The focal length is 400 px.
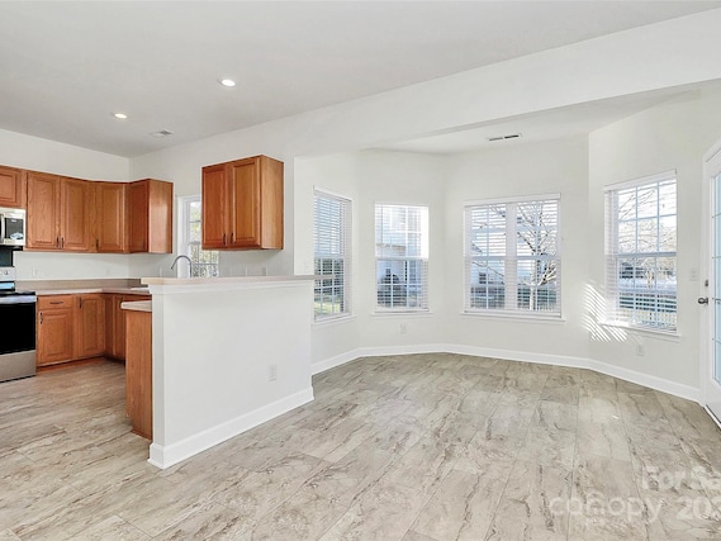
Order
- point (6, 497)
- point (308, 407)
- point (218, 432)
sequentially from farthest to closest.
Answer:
point (308, 407) > point (218, 432) > point (6, 497)

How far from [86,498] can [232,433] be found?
93 cm

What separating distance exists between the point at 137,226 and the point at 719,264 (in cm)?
624

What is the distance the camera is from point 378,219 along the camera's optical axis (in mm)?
5531

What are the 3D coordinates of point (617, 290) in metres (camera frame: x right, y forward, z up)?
(2.92, 4.42, -0.23)

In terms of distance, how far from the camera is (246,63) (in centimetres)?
312

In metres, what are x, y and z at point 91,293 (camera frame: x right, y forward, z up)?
(-3.40, 5.06, -0.29)

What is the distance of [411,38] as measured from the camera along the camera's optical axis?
9.03 ft

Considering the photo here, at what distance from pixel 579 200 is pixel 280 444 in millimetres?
4345

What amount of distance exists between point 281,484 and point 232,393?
35.7 inches

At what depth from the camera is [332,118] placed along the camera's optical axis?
3.88 meters

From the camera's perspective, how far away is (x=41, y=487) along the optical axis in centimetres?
225

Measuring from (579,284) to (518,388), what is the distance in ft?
5.54

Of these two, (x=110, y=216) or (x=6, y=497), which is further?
(x=110, y=216)

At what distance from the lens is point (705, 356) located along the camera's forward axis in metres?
3.42

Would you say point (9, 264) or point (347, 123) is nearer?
point (347, 123)

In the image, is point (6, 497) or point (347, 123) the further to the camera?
point (347, 123)

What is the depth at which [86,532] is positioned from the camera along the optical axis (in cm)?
186

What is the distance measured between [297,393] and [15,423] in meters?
2.17

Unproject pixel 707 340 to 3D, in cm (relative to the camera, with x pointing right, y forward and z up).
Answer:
(303, 340, -61)

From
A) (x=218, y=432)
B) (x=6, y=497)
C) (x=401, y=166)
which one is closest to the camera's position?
(x=6, y=497)

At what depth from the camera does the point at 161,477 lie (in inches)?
92.7

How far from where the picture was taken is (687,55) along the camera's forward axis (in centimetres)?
246
